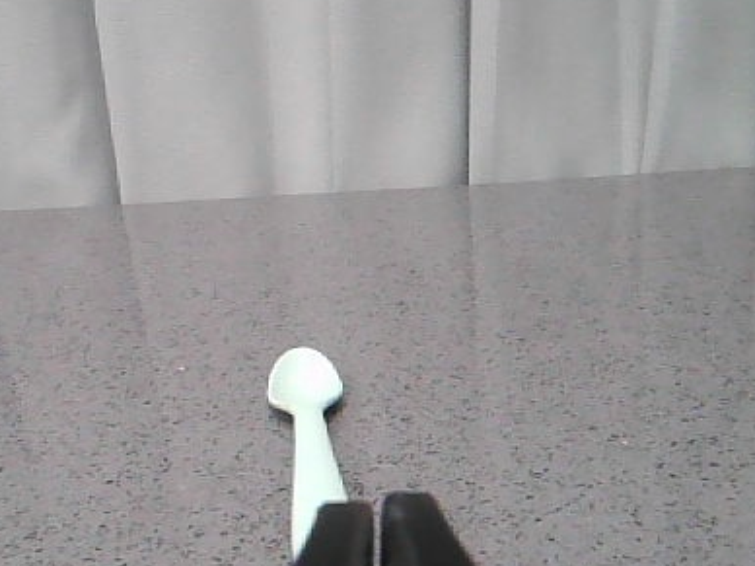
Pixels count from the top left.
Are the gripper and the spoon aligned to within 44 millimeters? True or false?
false
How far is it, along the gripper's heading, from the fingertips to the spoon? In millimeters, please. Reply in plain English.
Roughly 269 millimeters.
